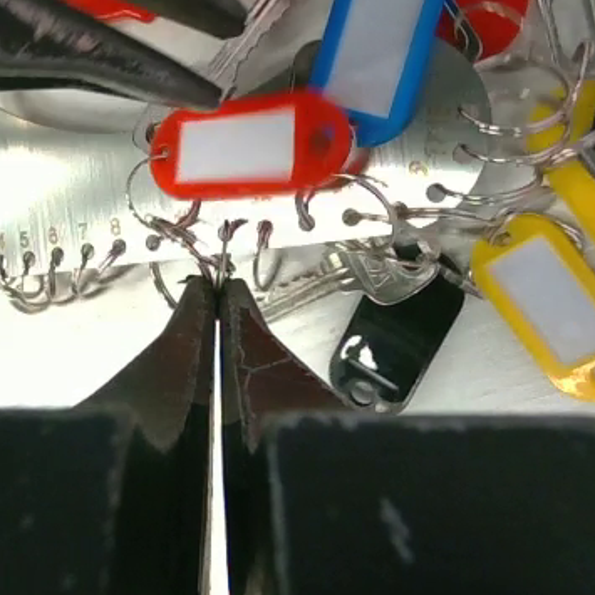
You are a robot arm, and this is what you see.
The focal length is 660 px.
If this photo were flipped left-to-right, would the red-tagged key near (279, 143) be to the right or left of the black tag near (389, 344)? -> right
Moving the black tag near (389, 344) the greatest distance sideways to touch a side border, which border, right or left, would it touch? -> left
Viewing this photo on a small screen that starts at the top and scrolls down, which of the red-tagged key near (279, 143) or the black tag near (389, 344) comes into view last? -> the black tag
